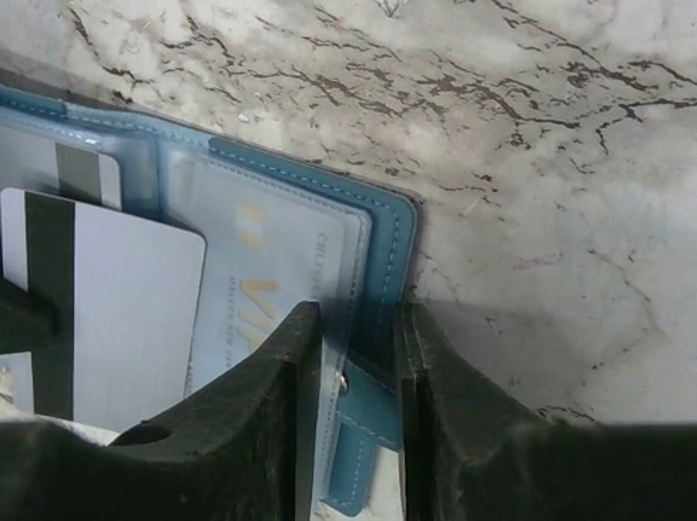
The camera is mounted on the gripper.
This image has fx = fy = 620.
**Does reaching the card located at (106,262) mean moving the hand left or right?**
left

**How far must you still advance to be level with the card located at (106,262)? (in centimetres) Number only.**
2.5

